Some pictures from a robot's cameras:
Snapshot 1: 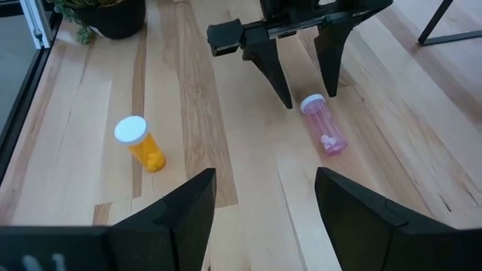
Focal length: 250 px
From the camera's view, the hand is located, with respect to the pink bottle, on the left.
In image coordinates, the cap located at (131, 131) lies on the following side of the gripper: left.
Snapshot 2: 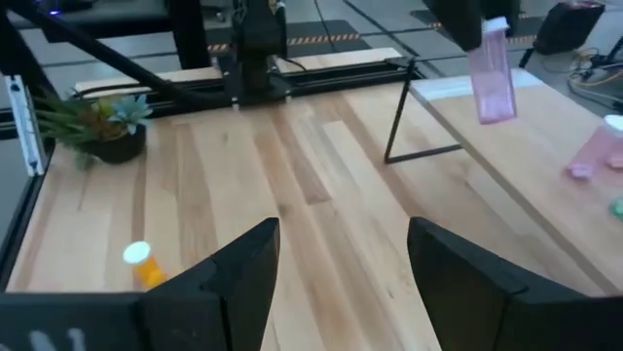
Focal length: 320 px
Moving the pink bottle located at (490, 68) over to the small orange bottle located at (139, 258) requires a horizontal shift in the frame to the left.
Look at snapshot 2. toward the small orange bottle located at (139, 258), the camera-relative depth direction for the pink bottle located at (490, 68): farther
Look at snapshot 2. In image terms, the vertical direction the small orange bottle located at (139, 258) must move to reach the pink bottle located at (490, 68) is up.
